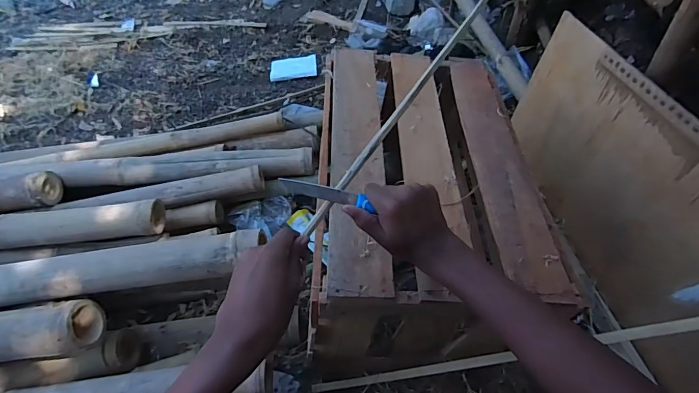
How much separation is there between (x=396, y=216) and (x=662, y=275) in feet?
1.879

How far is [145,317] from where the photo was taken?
92.4 centimetres

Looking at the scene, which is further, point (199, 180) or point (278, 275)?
point (199, 180)

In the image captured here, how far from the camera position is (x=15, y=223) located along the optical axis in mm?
909

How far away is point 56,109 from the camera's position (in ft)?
4.740

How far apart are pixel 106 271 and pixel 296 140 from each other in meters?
0.641

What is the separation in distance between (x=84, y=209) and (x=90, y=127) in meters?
0.625

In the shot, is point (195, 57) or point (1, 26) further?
point (1, 26)

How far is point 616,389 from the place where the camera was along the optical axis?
0.333 meters

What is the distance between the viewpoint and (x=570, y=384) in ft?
1.156

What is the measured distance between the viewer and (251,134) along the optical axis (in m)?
1.169

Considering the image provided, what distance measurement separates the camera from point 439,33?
56.98 inches

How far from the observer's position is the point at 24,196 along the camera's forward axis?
0.947 m

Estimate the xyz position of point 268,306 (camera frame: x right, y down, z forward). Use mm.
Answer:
(-72, 98, 350)

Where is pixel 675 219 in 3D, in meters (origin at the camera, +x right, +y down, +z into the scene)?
(0.543, 0.039, 0.647)

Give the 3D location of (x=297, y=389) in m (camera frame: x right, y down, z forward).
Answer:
(-0.102, 0.383, 0.777)

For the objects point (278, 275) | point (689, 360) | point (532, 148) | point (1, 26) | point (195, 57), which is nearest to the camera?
point (278, 275)

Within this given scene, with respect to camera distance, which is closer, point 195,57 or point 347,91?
point 347,91

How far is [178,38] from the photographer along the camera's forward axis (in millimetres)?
1697

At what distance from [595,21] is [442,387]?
4.324 feet

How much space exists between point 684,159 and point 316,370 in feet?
2.521

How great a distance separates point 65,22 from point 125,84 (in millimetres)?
718

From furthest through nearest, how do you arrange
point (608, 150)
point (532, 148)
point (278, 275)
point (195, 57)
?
point (195, 57) > point (532, 148) > point (608, 150) > point (278, 275)
